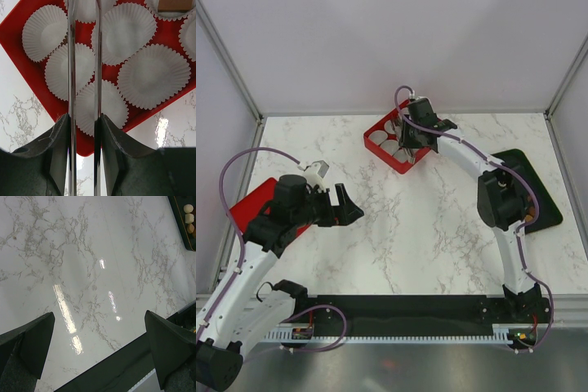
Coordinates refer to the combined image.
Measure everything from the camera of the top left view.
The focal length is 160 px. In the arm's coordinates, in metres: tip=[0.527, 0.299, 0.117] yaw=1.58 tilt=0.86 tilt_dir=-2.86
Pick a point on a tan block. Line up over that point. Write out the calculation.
Tan block: at (175, 1)
Spot straight below the gripper: (101, 109)
Gap right in the picture ≈ 0.087 m
Gap up in the picture ≈ 0.125 m
Picture right, in the arm's axes = (cos(yaw), sin(yaw)) = (cos(1.58), sin(1.58)) = (-0.009, 1.000)
Picture up, in the arm's axes = (-sin(yaw), cos(yaw)) = (-1.000, -0.009)
Move = gap right * picture right + gap up * picture up = 0.087 * (-0.009, 1.000) + 0.125 * (-1.000, -0.009) = (-0.126, 0.086) m
New position = tip + move = (0.527, 0.299) + (-0.126, 0.086) = (0.401, 0.385) m
Distance to move = sqrt((-0.126)^2 + 0.086^2) = 0.153 m
Lined up already (within 0.02 m)? 0.153 >= 0.02, so no
